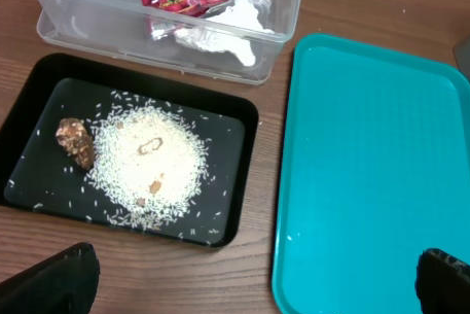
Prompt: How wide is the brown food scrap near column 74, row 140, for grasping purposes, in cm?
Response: 3.0 centimeters

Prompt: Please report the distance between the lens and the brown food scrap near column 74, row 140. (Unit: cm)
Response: 37.4 centimeters

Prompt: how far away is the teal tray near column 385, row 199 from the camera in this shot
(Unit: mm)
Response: 451 millimeters

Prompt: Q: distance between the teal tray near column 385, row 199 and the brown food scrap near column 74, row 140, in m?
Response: 0.394 meters

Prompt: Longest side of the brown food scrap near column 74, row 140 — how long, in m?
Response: 0.060 meters

